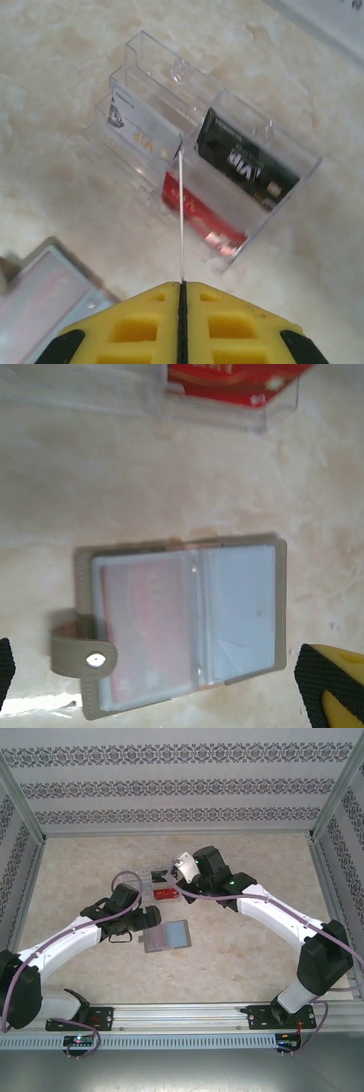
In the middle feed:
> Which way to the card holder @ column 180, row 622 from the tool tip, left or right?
right
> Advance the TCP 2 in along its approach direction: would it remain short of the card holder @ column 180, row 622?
yes
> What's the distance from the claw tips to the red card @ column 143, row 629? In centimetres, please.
9.5 cm
